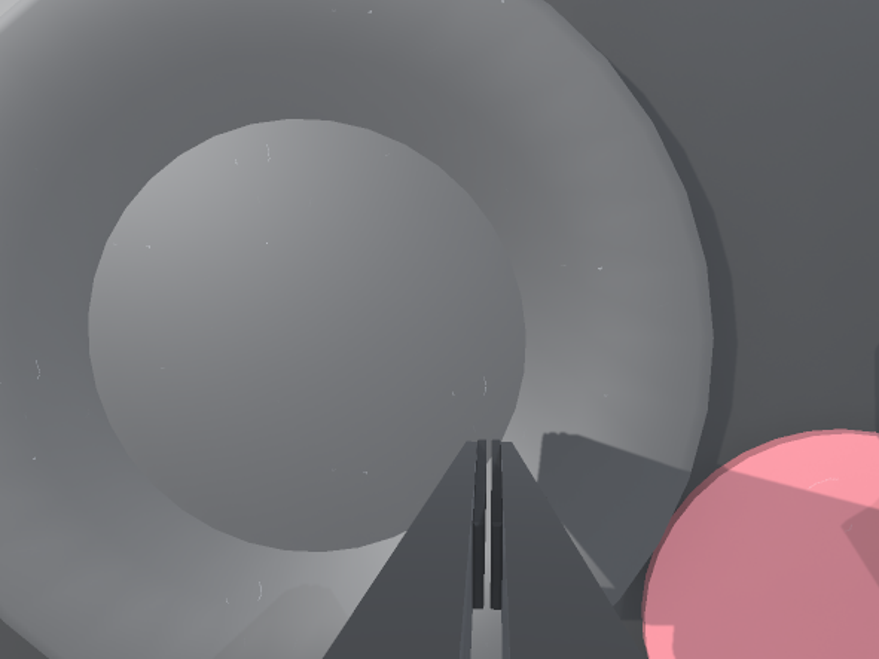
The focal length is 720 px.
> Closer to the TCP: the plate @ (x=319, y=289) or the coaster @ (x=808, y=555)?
The plate
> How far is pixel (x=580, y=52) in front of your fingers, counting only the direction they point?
Approximately 2.1 cm
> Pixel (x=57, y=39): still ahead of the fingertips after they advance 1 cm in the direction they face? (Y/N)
Y
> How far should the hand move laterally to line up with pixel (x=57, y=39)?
Left: 10.0 cm
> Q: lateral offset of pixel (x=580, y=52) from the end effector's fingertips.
Right: 2.0 cm
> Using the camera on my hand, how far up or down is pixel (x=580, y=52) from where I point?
Up: 9.1 cm
